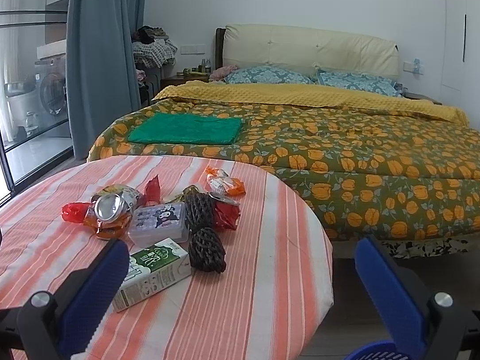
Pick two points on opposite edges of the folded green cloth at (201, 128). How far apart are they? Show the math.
True size ~ 36.3 cm
Endpoints: (135, 127), (241, 130)
Size in pixels = sqrt((241 - 135)**2 + (130 - 127)**2) = 106 px
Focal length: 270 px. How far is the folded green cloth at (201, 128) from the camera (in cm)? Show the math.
Distance = focal length * true size / size in pixels = 270 * 36.3 / 106 = 92.5 cm
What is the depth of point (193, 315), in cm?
28.9
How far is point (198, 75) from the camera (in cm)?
252.6
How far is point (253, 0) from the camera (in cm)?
228.6
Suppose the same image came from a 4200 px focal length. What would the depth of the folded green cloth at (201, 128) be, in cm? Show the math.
Distance = focal length * true size / size in pixels = 4200 * 36.3 / 106 = 1438.3 cm
